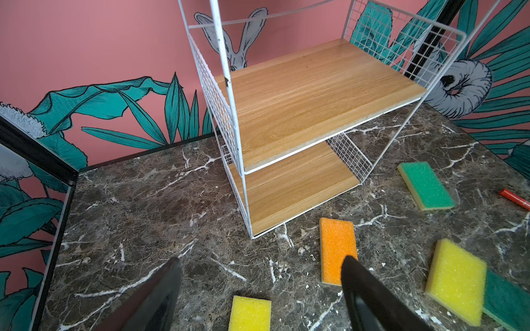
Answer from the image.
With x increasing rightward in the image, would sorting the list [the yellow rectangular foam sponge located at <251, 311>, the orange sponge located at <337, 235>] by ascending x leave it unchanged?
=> yes
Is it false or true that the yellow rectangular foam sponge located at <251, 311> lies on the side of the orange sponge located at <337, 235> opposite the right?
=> true
